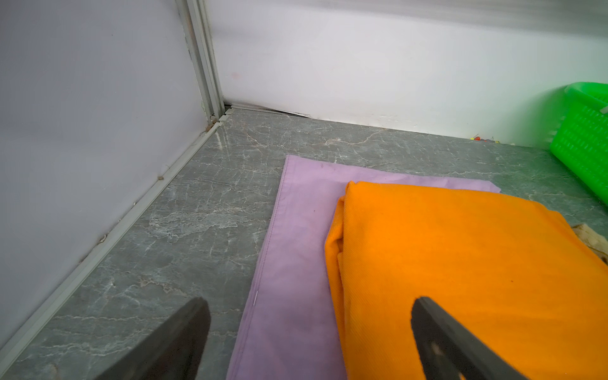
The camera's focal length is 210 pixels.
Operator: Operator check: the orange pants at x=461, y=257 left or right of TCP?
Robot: right
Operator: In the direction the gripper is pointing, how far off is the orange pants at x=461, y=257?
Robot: 3 inches
